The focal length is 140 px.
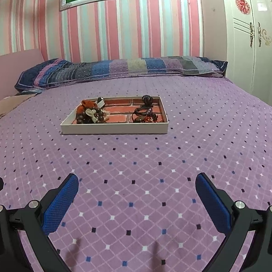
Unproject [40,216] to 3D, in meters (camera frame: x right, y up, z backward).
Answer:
(-0.053, -0.045, -0.057)

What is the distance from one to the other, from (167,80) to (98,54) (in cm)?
114.8

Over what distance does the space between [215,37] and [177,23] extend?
535 millimetres

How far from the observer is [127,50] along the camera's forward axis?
5.162ft

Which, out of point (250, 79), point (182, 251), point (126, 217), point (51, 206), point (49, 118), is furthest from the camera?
point (250, 79)

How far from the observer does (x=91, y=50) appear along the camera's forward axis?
1559 mm

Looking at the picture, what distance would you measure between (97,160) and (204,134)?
0.297m

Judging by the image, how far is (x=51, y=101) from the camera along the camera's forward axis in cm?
76.1

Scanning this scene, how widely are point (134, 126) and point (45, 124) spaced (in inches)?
14.92

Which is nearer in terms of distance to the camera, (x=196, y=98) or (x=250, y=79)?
(x=196, y=98)

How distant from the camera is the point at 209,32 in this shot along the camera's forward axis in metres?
1.221

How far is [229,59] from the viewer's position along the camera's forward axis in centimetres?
102.7

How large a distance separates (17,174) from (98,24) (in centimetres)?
189.3

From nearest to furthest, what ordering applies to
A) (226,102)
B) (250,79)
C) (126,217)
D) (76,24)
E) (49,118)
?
(126,217), (49,118), (226,102), (250,79), (76,24)

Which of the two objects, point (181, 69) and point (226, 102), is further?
point (181, 69)

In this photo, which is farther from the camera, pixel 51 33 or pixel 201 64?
pixel 51 33

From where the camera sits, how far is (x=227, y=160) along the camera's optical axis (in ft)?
0.914

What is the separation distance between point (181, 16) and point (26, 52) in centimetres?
206.6

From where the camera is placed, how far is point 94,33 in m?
1.431

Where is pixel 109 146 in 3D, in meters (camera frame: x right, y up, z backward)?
(-0.067, -0.027, -0.354)

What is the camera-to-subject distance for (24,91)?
3.666 ft

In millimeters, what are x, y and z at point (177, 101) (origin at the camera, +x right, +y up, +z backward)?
(188, 156, -612)

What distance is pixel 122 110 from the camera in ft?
1.795
